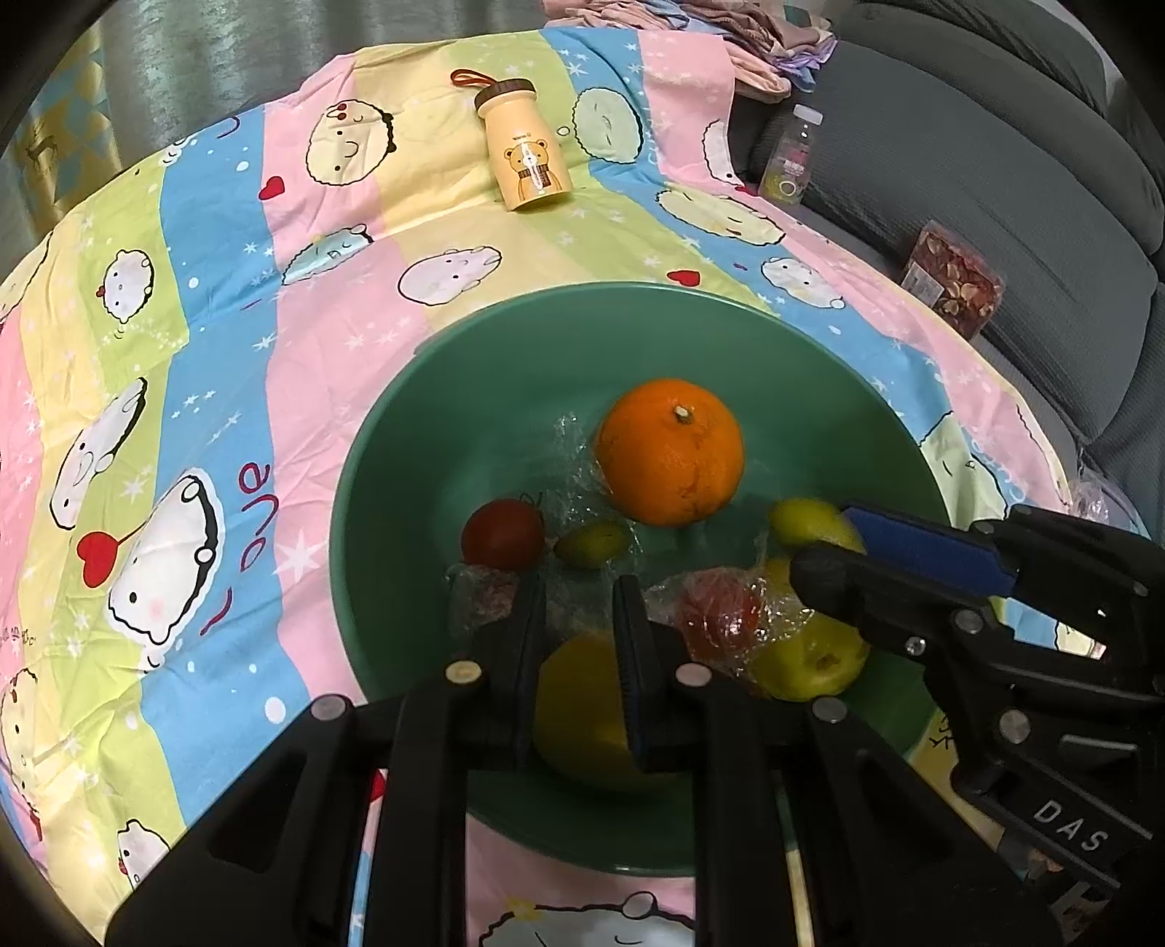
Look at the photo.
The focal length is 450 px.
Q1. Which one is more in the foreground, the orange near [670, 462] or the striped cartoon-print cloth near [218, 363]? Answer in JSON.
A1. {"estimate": "orange"}

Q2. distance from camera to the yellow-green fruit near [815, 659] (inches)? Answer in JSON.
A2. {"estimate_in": 5}

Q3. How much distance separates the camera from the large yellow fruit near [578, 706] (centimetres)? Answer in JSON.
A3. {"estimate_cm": 12}

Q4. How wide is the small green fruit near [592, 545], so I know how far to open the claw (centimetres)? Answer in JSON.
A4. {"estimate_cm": 2}

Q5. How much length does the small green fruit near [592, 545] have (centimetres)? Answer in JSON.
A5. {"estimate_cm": 3}

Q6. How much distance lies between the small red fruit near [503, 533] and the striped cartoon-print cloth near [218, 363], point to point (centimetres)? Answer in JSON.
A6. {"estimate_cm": 31}

